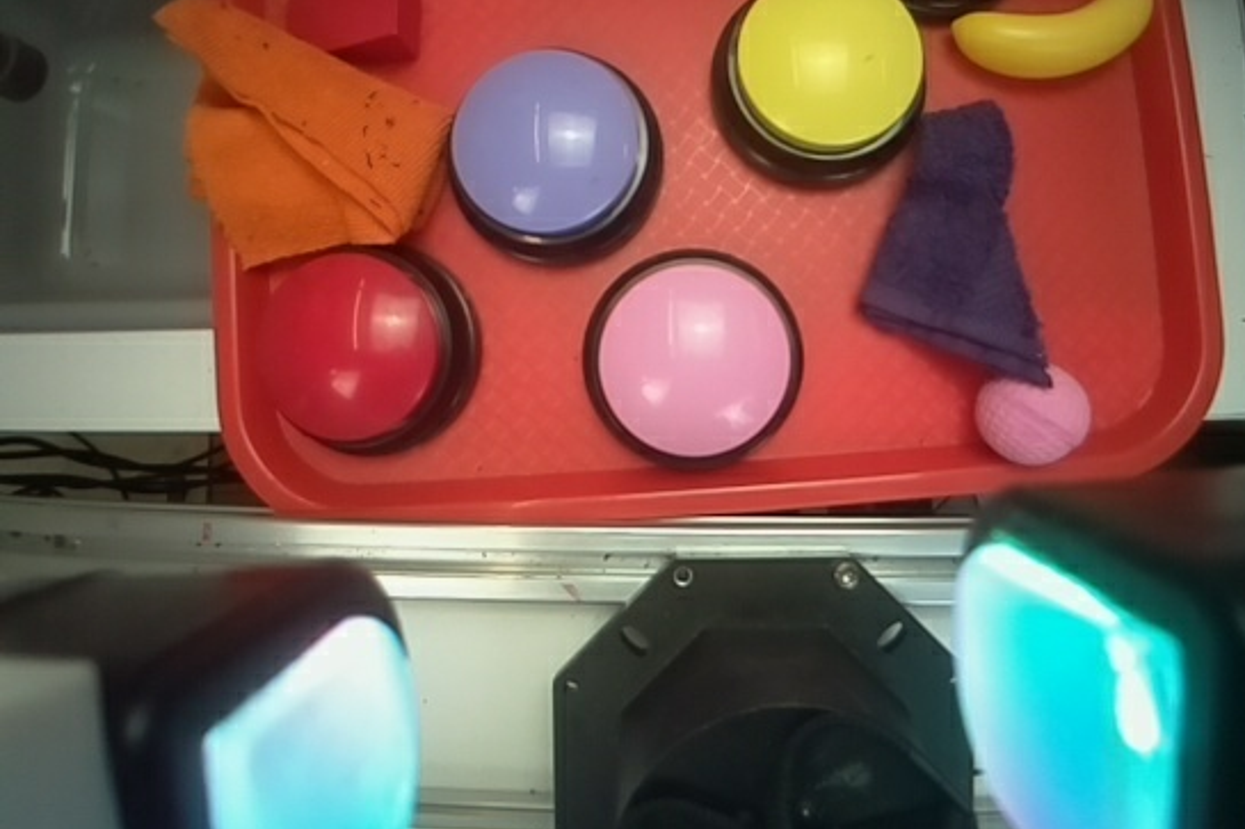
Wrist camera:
**Could you tell me the width of the purple rag at (946, 282)?
A: 0.024 m
B: 0.053 m
C: 0.011 m
D: 0.117 m**
B

**real length of the purple rag at (946, 282)?
A: 0.064 m
B: 0.091 m
C: 0.045 m**
B

